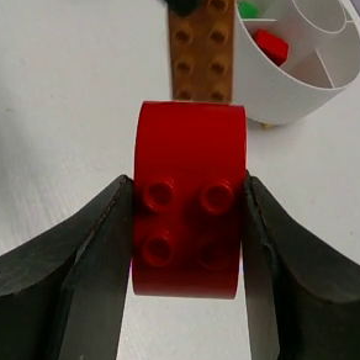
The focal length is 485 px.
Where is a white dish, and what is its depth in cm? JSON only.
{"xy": [272, 93], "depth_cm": 42.8}
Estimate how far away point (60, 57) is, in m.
0.421
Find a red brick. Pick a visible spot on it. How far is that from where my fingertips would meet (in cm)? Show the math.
Where the fingertips would meet: pixel (188, 188), depth: about 14.9 cm
Red brick: pixel (190, 151), depth: about 13.7 cm
Forward = object depth - fingertip depth = 13.7 - 14.9 = -1.2 cm
Right of the fingertips: about 0.1 cm
Down from the fingertips: about -1.2 cm
Total distance = sqrt(forward^2 + right^2 + down^2) = sqrt((-1.2)^2 + 0.1^2 + (-1.2)^2) = 1.7 cm
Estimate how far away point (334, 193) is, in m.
0.505
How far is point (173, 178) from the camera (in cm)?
13.5
